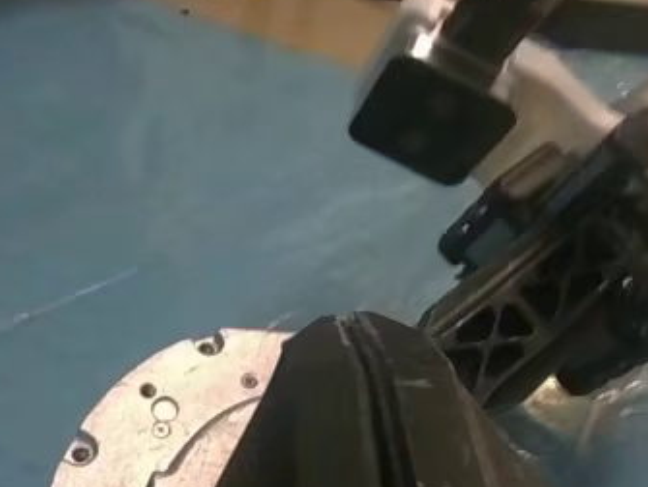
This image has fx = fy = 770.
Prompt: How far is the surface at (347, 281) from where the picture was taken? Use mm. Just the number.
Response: 324

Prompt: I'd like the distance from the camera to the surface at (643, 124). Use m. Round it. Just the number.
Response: 0.21

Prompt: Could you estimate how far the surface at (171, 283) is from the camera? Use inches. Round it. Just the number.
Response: 12

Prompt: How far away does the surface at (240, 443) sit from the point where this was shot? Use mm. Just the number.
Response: 79

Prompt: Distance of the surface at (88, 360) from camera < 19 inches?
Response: yes

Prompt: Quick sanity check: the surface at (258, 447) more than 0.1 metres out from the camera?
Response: no

